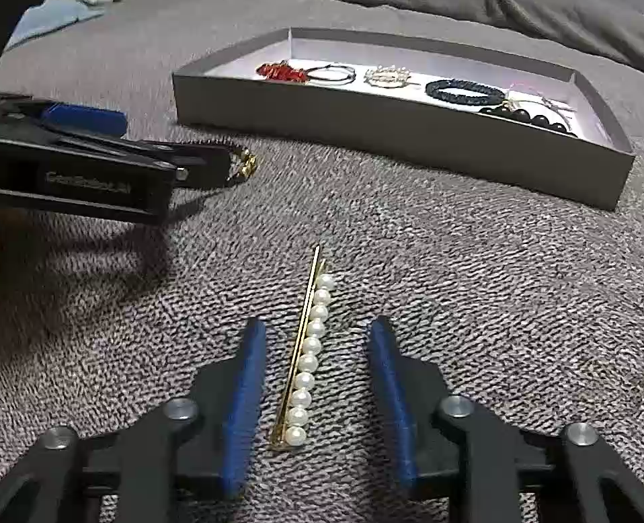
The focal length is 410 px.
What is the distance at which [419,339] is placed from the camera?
0.415 feet

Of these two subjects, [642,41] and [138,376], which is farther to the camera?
[642,41]

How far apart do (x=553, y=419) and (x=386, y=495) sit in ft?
0.185

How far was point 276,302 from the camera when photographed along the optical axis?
13.7 cm

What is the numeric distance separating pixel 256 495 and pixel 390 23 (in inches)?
25.37

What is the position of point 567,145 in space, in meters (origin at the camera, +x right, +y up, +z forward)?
(0.127, 0.057, 0.180)

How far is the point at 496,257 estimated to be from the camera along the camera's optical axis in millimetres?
157

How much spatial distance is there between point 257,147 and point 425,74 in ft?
0.692

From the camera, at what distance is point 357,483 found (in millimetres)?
102

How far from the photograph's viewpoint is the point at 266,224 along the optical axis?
0.173 meters

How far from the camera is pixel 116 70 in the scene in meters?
0.381

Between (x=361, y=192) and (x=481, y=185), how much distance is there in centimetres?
6.4

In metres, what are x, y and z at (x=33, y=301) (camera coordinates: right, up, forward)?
(-0.114, -0.018, 0.136)

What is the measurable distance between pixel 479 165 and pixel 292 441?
0.559ft

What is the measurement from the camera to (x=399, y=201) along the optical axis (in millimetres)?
188

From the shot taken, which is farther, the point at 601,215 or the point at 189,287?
the point at 601,215

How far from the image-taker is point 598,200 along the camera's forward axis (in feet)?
0.622

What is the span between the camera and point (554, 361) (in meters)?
0.119

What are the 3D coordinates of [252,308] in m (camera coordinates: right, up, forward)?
(-0.023, -0.016, 0.136)

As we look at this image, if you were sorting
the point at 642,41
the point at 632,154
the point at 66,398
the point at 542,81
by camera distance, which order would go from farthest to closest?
the point at 642,41 > the point at 542,81 > the point at 632,154 > the point at 66,398

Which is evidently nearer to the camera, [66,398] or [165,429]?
[165,429]

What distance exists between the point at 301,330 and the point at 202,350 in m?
0.032

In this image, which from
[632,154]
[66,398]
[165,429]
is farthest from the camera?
[632,154]
